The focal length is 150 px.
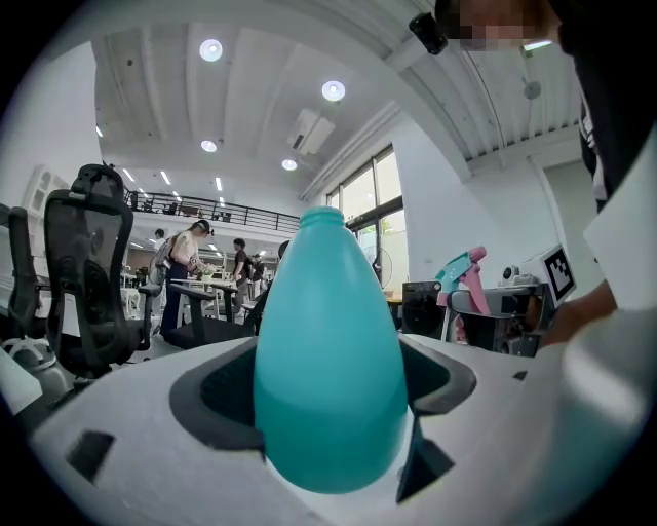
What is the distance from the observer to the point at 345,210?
15.452ft

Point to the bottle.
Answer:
(329, 360)
